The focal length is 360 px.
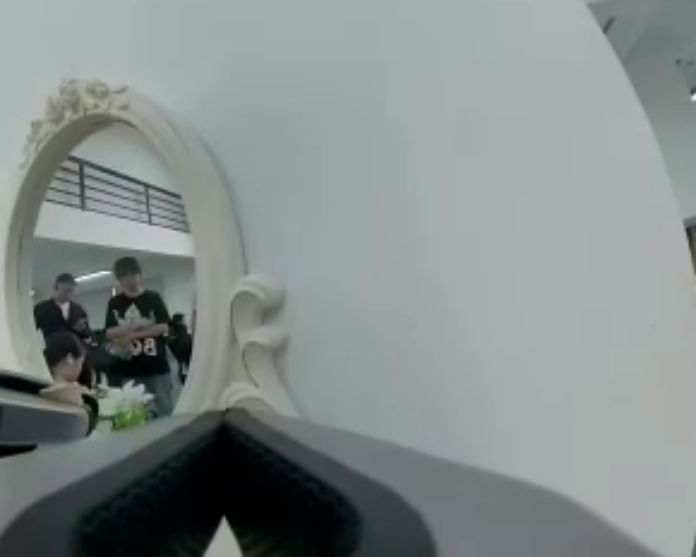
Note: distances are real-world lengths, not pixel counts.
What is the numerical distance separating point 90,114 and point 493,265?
24.98 inches

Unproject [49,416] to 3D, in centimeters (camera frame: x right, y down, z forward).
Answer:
(-17.8, 9.5, 17.2)

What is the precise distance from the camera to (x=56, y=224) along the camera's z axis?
21.02 inches

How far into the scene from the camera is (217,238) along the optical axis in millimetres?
431

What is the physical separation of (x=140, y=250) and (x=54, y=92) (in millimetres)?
356

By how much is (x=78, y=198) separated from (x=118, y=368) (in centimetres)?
32.5

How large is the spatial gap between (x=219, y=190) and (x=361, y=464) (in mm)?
425

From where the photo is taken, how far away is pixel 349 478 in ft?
0.253

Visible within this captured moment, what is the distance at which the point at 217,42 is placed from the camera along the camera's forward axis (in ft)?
1.518

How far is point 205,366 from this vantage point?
426 millimetres

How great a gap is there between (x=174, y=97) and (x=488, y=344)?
545mm

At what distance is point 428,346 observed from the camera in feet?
1.398

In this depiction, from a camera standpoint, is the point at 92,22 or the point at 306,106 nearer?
the point at 306,106

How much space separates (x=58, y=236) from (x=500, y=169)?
28.64 inches

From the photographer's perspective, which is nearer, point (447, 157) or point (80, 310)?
point (447, 157)

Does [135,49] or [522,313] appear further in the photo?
[135,49]

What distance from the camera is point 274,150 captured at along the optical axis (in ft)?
1.475

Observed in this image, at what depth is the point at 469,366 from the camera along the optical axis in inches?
16.56

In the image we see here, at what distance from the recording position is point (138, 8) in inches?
19.12

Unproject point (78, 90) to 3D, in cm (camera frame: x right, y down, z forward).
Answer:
(-44.2, -32.3, 44.8)

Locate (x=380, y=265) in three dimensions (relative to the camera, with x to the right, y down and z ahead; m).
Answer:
(0.038, -0.015, 0.434)
